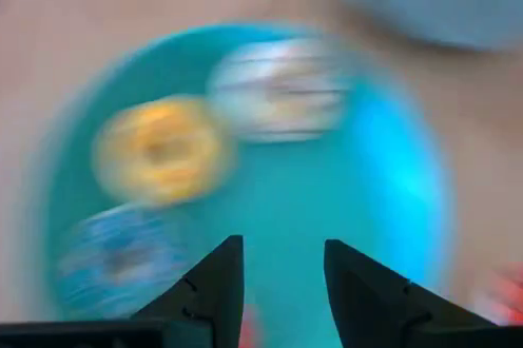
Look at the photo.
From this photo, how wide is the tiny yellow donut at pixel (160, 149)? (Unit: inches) 2.6 inches
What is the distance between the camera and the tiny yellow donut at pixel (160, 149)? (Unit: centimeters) 18.1 centimeters
